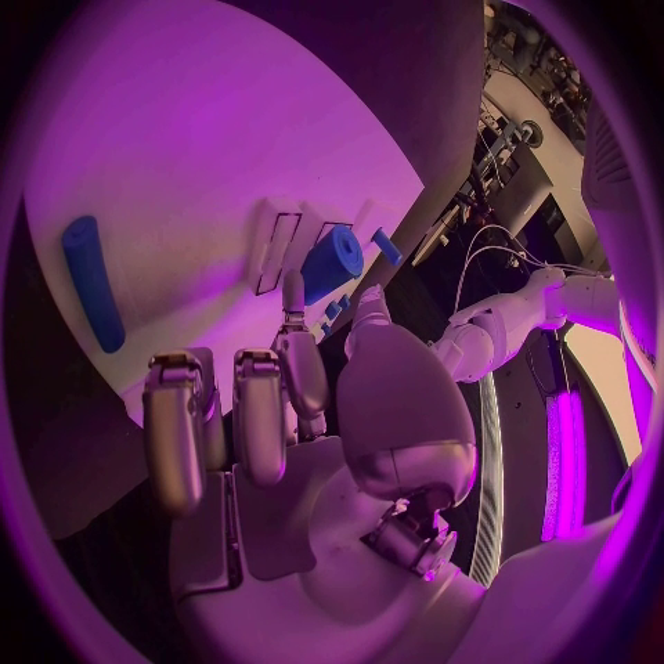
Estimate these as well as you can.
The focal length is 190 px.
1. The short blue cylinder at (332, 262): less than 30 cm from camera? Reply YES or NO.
YES
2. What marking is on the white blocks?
They have dark rectangular outlines on them.
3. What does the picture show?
A fisheye view shows a robotic hand by a pale table holding blue cylinders and white blocks, under purple light.
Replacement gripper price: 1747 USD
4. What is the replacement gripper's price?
1747 USD
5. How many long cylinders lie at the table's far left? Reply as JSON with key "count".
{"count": 1}
